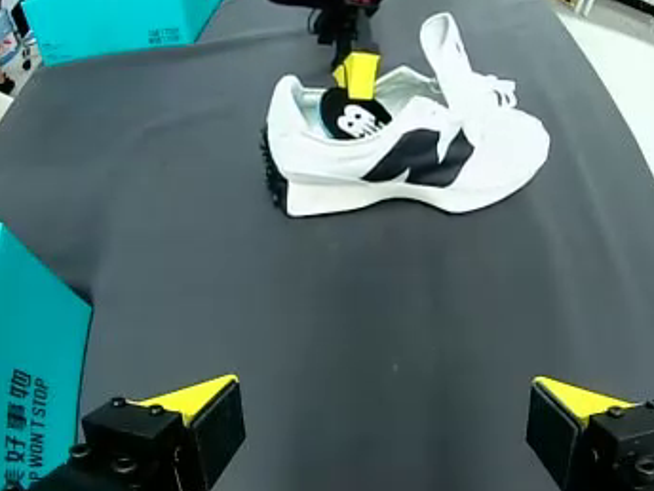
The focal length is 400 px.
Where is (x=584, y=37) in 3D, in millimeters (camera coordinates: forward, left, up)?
(2010, -1673, 1408)

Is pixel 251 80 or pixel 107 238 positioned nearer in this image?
pixel 107 238

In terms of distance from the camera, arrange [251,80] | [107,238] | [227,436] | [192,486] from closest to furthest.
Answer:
1. [192,486]
2. [227,436]
3. [107,238]
4. [251,80]

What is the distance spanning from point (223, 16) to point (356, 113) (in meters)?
0.405

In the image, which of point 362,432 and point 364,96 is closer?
point 362,432

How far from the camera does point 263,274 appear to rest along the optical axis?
343mm

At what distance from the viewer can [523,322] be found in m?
0.317

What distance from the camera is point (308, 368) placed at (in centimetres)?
30.3

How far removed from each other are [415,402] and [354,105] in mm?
247

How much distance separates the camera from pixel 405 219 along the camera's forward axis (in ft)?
1.215

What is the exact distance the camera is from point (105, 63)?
0.506m

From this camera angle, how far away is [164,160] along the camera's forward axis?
407 mm

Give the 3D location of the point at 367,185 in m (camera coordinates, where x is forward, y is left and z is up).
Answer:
(0.343, -0.035, 0.052)

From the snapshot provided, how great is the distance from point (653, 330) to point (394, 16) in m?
0.577

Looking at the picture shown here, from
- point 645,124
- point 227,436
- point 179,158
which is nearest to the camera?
point 227,436

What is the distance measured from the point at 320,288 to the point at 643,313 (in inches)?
12.94

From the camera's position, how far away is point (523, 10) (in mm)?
619

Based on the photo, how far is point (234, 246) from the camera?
0.356m

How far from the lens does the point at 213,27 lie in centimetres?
54.4

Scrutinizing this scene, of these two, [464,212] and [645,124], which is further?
[645,124]

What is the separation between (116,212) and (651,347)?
0.560m

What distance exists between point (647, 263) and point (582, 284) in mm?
108

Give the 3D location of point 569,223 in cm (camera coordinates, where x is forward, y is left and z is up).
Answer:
(36.8, -25.4, 2.2)
